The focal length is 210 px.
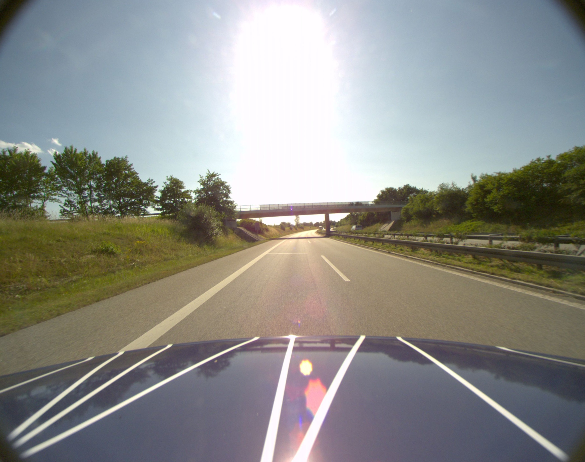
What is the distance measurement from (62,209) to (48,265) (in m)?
30.5

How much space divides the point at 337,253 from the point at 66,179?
3791 cm

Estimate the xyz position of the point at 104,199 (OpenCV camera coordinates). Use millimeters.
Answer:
(-26352, -4631, 28619)

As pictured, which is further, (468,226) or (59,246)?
(468,226)

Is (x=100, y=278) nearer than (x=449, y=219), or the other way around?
(x=100, y=278)

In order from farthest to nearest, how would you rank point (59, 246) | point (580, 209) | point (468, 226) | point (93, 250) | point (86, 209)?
point (86, 209), point (468, 226), point (580, 209), point (93, 250), point (59, 246)

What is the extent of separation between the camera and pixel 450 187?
36.1 meters

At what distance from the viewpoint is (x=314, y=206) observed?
4705 cm

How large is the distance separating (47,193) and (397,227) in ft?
211

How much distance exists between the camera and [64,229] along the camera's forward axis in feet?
36.4

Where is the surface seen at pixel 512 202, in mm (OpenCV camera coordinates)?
(24434, -3426, 22927)

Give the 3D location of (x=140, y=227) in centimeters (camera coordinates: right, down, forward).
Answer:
(-1266, -52, 1700)

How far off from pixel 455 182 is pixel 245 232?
129 feet

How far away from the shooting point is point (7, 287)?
6.42 metres

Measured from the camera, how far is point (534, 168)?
21.5 m

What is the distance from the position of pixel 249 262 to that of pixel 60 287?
701 cm

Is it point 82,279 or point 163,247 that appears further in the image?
point 163,247

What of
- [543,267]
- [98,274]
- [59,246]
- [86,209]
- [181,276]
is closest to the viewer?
[543,267]

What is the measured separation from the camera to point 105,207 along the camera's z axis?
102ft

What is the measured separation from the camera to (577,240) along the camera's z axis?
5509 millimetres

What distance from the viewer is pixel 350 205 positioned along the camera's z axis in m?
50.4

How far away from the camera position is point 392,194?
66.9 metres

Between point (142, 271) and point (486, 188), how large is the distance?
3666 centimetres
